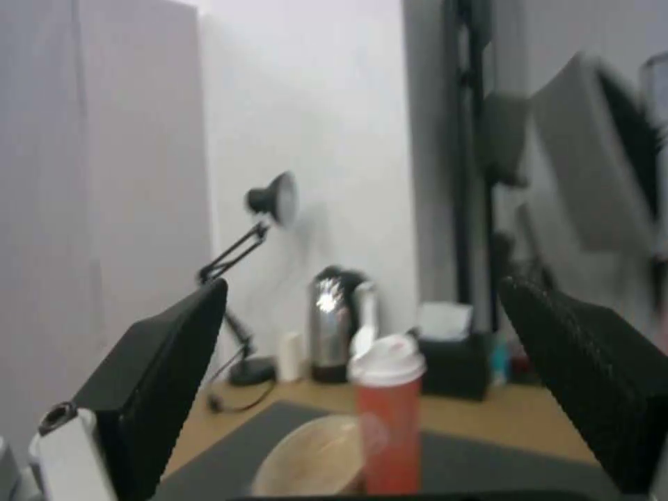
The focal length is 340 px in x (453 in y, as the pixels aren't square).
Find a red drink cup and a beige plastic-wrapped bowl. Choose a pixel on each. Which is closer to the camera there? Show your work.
Red drink cup: at (387, 418), depth: about 37.9 cm
Beige plastic-wrapped bowl: at (313, 463), depth: about 52.9 cm
Depths: 37.9 < 52.9
Closer: red drink cup
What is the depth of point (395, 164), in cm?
94.2
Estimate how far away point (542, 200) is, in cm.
277.6
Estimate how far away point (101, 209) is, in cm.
114.3
